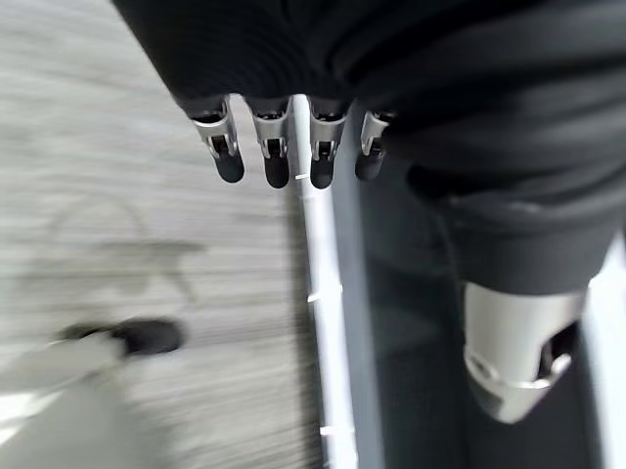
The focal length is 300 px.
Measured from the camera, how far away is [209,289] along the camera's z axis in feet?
2.04

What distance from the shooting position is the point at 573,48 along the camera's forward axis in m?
0.04

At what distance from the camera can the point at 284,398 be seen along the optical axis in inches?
26.21

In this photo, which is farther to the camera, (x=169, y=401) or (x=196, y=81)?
(x=169, y=401)

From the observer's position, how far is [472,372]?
0.07m

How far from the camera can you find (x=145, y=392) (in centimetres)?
54.9

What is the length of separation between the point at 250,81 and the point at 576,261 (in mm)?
83

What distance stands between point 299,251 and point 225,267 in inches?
6.99

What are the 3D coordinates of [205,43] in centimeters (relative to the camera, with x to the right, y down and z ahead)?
(-2.6, -4.7, 7.0)

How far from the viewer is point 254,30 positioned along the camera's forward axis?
6.5cm

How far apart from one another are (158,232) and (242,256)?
16.6 cm

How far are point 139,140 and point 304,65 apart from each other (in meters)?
0.66

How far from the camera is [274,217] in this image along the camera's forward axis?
2.341 ft

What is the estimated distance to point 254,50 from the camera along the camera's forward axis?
0.233ft

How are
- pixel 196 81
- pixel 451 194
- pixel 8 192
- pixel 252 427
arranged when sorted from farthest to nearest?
pixel 252 427 → pixel 8 192 → pixel 196 81 → pixel 451 194

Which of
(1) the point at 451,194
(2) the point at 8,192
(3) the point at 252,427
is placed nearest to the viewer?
(1) the point at 451,194

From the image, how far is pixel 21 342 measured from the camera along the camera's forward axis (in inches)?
18.77

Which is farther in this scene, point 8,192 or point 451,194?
point 8,192

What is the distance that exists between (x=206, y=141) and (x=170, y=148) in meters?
0.56

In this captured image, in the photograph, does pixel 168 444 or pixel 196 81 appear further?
pixel 168 444

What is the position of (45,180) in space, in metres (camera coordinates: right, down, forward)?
(-0.472, -0.123, 0.522)

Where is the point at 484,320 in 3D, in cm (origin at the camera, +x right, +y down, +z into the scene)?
(3.2, 1.4, 6.1)
